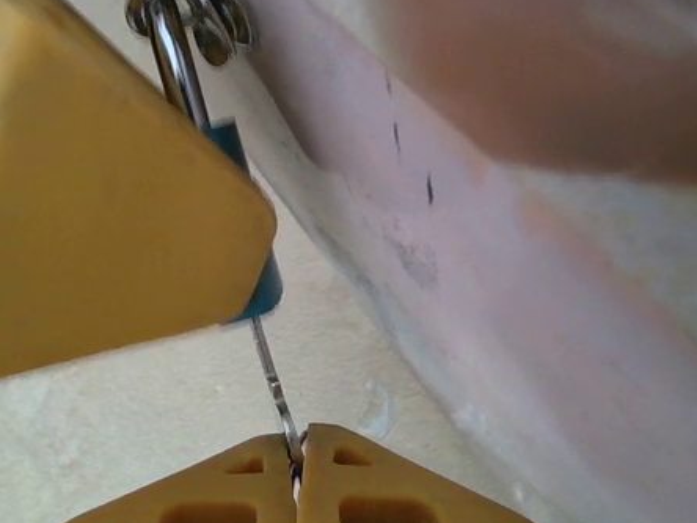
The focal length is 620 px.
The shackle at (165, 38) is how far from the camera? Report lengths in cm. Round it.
That's 8 cm.
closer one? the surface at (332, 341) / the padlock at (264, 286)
The padlock at (264, 286) is closest.
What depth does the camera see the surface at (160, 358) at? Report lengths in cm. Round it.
Roughly 19 cm.
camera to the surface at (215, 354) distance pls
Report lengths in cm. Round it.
Roughly 19 cm from the viewpoint.
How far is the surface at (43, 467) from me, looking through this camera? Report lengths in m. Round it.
Close to 0.20 m.
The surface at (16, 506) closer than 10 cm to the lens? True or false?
False.
